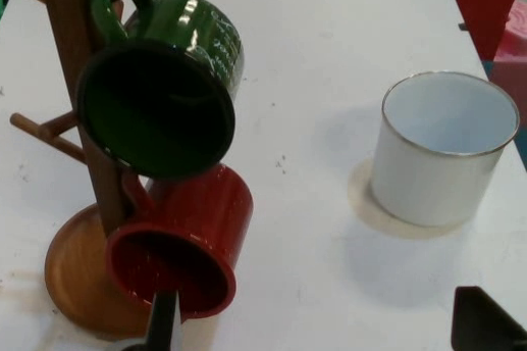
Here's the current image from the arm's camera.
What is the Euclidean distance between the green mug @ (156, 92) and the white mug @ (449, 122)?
307 mm

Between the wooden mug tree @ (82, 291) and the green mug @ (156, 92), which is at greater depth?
the wooden mug tree

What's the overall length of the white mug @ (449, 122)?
136 mm

